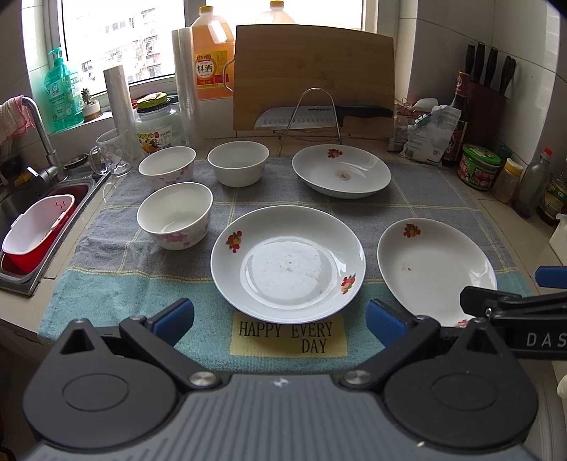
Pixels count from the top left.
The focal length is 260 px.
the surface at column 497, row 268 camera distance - 31.4 cm.
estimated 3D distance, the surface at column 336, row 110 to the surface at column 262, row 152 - 18.2 cm.
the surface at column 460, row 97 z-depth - 43.4 cm.
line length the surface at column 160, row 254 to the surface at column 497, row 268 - 51.4 cm.
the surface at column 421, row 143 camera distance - 51.4 cm.
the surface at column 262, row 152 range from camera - 45.9 cm.
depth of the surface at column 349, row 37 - 43.4 cm.
